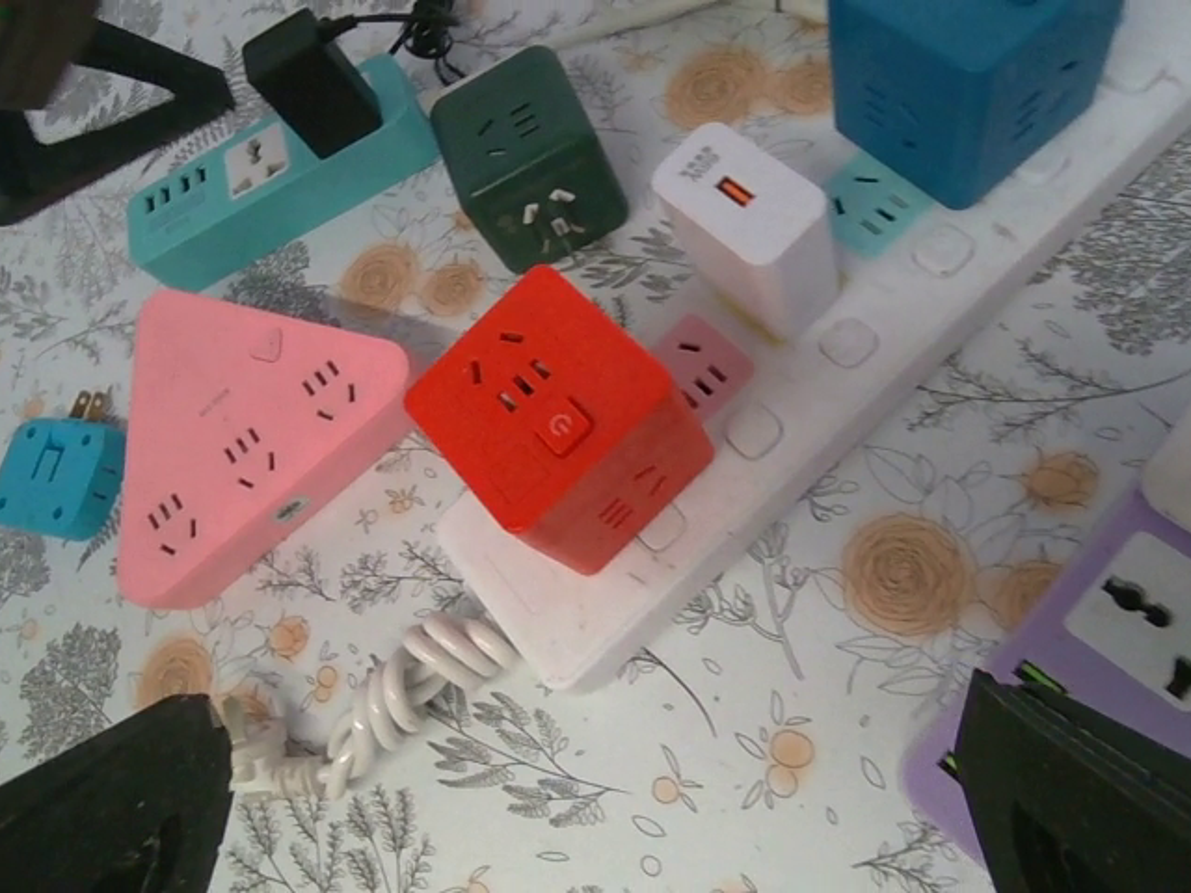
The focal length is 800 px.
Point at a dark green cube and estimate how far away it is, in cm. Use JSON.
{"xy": [542, 199], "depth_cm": 30.4}
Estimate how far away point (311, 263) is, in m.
0.39
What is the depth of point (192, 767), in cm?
8.9
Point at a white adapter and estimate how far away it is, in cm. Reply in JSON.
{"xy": [745, 205], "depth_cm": 22.5}
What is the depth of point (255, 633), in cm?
32.7
